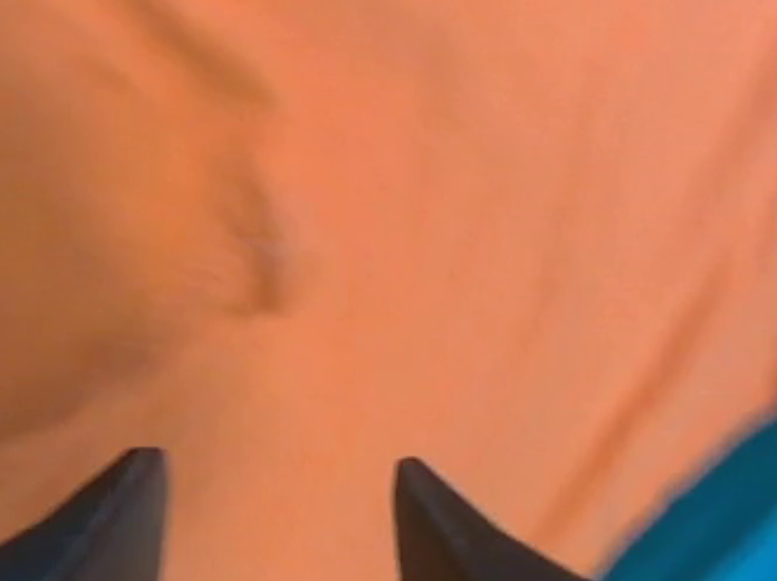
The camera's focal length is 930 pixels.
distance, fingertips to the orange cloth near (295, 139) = 5.9 centimetres.
